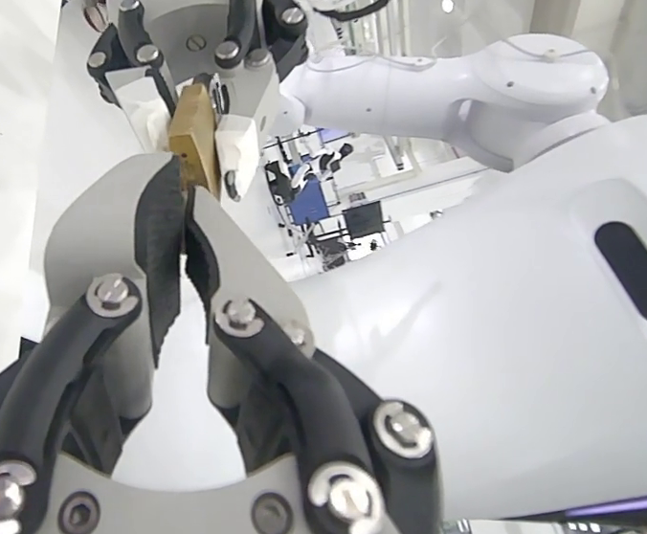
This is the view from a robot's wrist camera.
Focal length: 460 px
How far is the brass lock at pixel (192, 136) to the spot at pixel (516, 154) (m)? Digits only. 0.472
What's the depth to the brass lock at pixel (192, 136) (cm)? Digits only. 12.5
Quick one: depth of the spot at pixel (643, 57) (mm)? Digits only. 4666
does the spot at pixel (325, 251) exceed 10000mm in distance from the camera No
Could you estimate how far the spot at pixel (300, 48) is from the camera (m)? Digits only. 0.172
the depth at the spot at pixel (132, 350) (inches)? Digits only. 3.3
